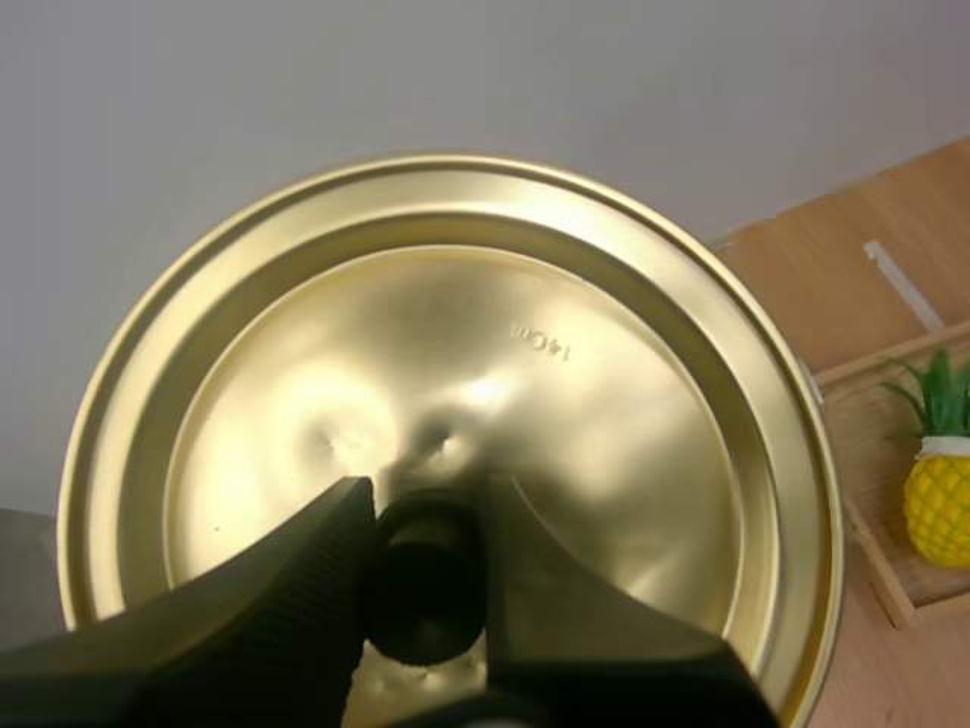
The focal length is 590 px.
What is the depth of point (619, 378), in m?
0.145
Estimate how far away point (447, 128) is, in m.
0.323
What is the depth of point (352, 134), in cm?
30.8
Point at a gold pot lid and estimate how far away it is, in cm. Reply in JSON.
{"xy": [413, 322], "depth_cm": 14.7}
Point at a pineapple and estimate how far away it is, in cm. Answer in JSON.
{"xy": [937, 484], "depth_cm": 33.7}
